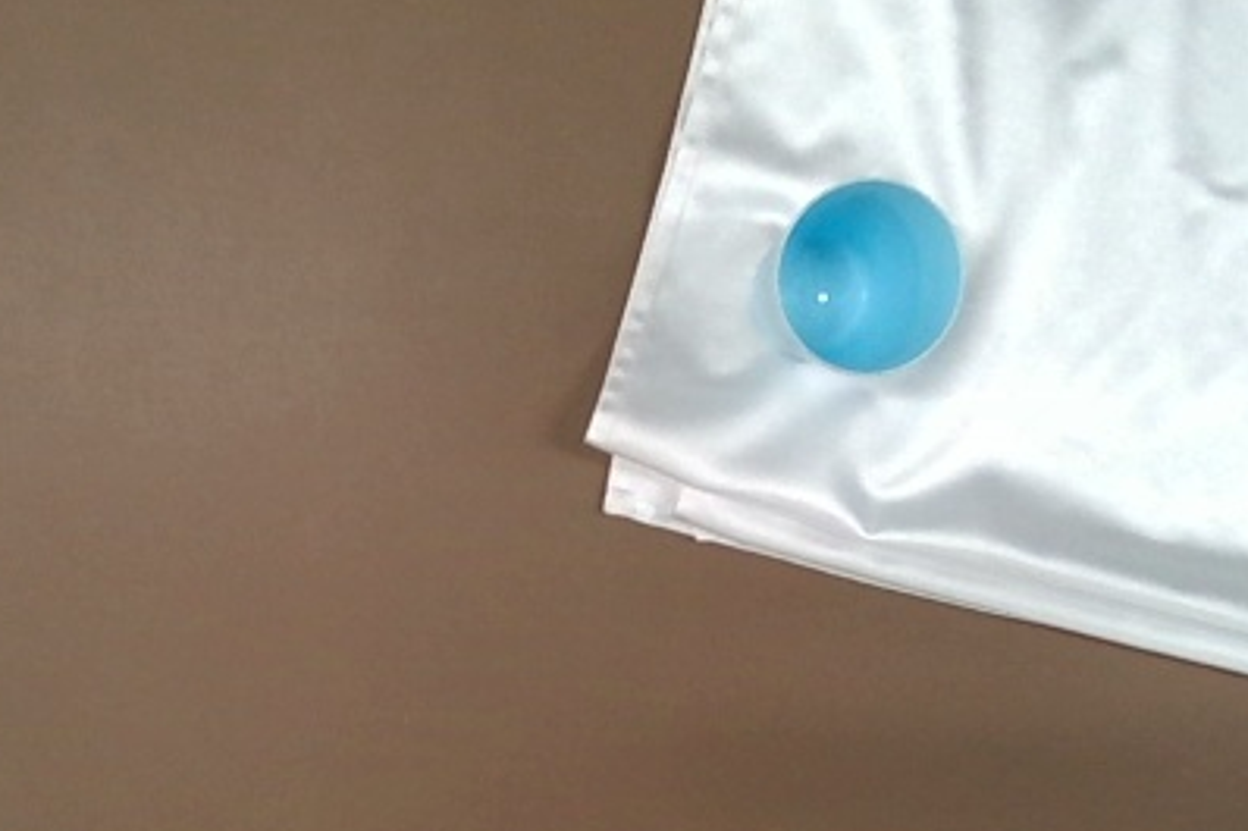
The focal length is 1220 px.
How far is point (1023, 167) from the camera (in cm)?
54.5
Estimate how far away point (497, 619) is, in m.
0.587
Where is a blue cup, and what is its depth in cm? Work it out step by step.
Position in the image: (867, 280)
Edge pixels: (804, 211), (937, 344)
Size in pixels = √((937 - 804)² + (344 - 211)²) = 188 px
Actual size ≈ 7.8 cm
Depth = focal length × actual size / size in pixels = 1220 × 7.8 / 188 = 50.6 cm
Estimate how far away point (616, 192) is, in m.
0.557
